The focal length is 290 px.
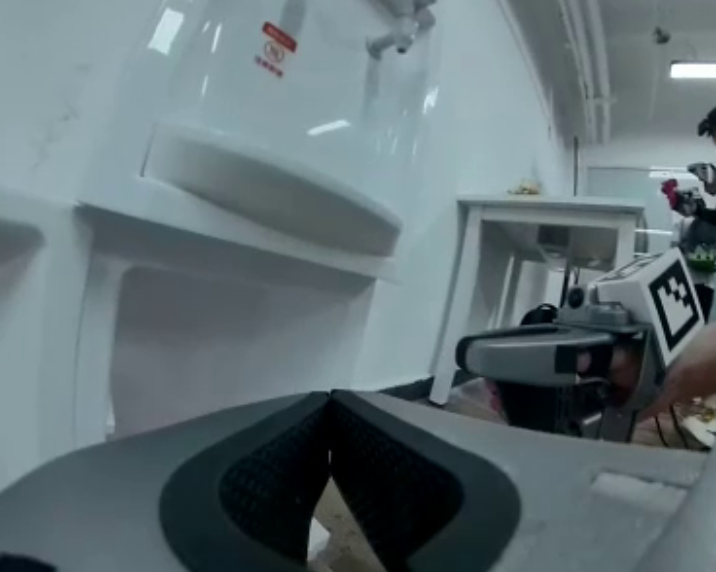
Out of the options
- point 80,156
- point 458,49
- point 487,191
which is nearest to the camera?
point 80,156

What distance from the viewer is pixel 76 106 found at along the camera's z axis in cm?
24.1

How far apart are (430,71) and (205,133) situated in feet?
1.050

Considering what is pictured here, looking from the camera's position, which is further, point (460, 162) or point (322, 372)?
point (460, 162)

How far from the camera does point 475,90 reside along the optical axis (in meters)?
1.079

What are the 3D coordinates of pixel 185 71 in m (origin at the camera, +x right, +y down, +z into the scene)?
(-0.118, -0.146, 0.148)

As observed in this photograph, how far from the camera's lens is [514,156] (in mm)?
1578

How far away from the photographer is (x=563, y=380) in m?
0.172

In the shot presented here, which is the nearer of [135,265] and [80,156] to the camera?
[135,265]

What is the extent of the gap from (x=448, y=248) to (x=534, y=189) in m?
0.739

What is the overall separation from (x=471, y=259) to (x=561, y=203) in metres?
0.376

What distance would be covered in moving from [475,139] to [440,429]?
132.9 cm

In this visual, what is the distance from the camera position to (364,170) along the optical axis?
294 millimetres

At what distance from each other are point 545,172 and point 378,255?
2.871 m

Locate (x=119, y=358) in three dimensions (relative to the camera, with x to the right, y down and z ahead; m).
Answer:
(-0.240, 0.083, 0.247)

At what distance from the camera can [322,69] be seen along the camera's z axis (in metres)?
0.230

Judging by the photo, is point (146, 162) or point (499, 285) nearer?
point (146, 162)

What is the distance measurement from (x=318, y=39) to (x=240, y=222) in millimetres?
203

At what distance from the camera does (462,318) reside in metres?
1.119

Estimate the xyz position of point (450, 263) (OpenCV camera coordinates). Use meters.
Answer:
(0.353, -0.080, 1.101)

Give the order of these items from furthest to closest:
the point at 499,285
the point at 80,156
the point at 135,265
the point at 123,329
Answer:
the point at 499,285, the point at 80,156, the point at 123,329, the point at 135,265

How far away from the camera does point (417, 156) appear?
1.070 feet

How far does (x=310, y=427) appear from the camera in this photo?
0.093 meters
